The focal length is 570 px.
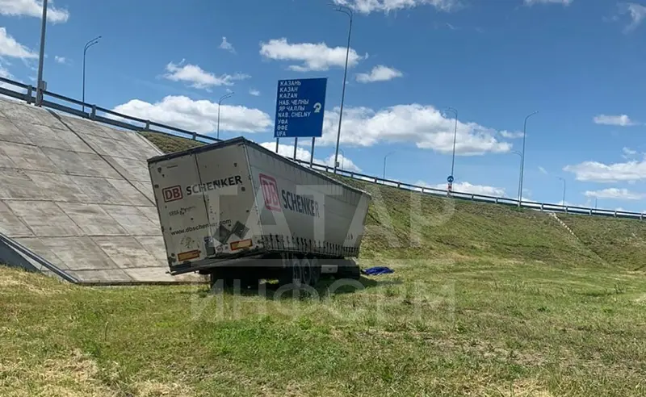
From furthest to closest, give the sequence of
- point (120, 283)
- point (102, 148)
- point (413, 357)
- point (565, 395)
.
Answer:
point (102, 148) → point (120, 283) → point (413, 357) → point (565, 395)

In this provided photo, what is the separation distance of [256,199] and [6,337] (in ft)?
21.6

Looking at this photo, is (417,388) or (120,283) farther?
(120,283)

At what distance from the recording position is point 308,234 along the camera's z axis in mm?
17359

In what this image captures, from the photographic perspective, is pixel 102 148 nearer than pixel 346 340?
No

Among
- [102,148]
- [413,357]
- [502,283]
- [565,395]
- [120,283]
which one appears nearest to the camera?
[565,395]

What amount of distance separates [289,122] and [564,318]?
22.7 m

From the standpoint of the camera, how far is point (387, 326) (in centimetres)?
991

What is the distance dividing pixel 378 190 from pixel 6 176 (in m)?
34.1

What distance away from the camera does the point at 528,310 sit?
12758 mm

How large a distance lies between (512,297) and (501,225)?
3964 centimetres

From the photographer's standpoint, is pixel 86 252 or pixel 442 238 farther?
pixel 442 238

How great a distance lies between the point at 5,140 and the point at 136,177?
5.32m

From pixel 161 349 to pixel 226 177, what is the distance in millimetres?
6452

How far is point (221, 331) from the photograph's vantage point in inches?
350

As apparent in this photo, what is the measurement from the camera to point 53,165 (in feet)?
74.0

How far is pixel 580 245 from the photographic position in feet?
171

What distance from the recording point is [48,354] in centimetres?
712

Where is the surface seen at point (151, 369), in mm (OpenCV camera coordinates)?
(-2050, 2050, 6805)

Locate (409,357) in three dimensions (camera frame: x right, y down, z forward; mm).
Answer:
(1143, 2089, 7500)

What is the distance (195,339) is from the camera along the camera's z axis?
332 inches

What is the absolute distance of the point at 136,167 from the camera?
2694cm

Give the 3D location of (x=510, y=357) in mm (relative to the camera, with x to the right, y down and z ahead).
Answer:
(2535, 2142, 7691)
